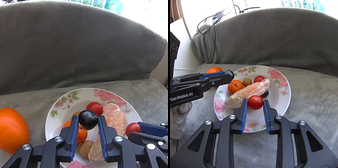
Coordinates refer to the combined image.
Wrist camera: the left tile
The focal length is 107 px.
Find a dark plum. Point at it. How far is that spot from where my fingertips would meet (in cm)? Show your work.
Where the fingertips would meet: at (88, 119), depth ~ 13.1 cm
Dark plum: at (88, 120), depth ~ 11.4 cm
Forward = object depth - fingertip depth = 11.4 - 13.1 = -1.7 cm
Right of the fingertips ~ 0.0 cm
Down from the fingertips ~ -0.3 cm
Straight-line distance = sqrt(forward**2 + right**2 + down**2) = sqrt((-1.7)**2 + 0.0**2 + (-0.3)**2) = 1.7 cm
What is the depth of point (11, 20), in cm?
11.6
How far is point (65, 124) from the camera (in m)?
0.15
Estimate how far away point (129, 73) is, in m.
0.35
